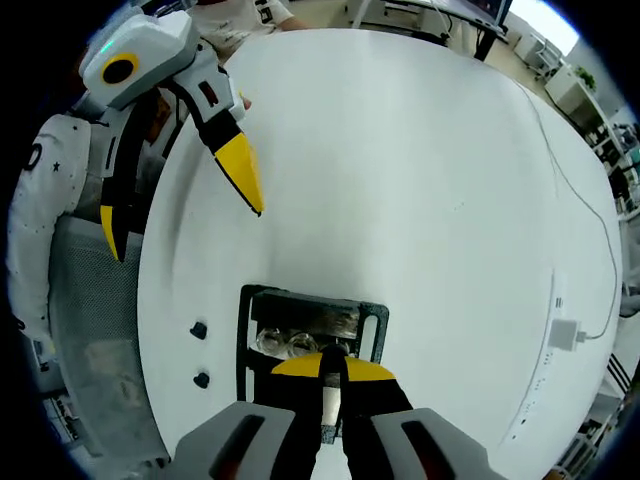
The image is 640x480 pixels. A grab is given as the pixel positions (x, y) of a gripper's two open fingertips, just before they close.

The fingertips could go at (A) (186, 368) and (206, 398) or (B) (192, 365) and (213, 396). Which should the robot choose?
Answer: B

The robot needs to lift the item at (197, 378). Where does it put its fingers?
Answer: [[188, 358], [218, 402]]

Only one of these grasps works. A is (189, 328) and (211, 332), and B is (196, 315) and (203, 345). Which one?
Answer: A

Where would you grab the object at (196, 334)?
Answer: [[188, 326], [212, 334]]

